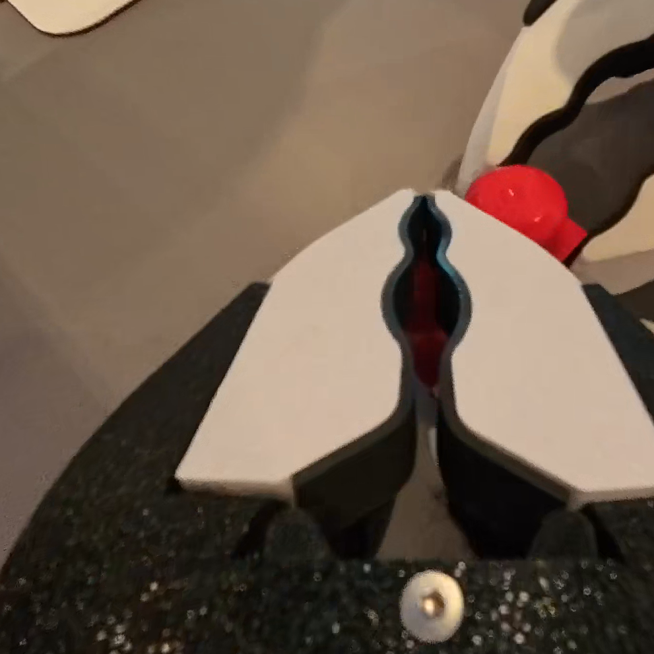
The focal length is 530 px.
Report the depth value at the spot at pixel (119, 429). In centimeters, please. Return JSON.
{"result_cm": 7.9}
Guess how far the spot at pixel (146, 135) is from the lens. In centimeters, please. Return JSON.
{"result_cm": 27.6}
What is the depth value of the spot at pixel (515, 49) in centimeters? Return JSON.
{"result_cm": 13.1}
What's the camera's distance to the spot at pixel (125, 257) in centimeters? Return JSON.
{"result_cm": 25.5}
Does the spot at pixel (24, 249) sit beyond the 20 cm mark from the camera? Return JSON.
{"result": true}
Where along the depth axis is the spot at pixel (68, 354), counting from the camera in centimeters? Return JSON.
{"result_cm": 24.5}
Tell me how far into the scene the spot at pixel (180, 140) sits, measured from the camera. In centimeters, please. Return JSON.
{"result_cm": 27.0}
